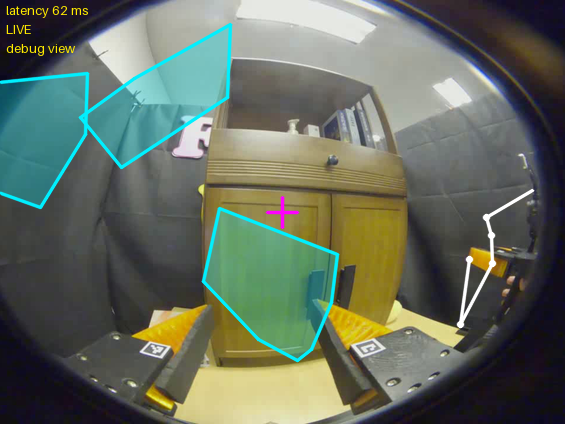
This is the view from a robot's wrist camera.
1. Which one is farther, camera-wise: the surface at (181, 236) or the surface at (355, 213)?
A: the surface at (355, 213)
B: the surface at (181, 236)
B
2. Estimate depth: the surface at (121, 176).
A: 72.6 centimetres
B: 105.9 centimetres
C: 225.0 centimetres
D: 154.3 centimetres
A
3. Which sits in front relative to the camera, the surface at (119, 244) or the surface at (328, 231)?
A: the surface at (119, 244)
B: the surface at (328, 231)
B
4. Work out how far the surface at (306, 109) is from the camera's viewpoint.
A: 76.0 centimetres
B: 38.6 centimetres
A
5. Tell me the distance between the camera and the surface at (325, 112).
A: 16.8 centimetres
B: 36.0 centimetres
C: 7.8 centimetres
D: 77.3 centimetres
D
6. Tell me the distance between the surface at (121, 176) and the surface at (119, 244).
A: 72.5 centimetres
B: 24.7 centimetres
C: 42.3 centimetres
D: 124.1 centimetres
C
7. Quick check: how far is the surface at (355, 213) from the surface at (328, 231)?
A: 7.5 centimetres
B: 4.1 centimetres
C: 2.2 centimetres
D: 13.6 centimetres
A
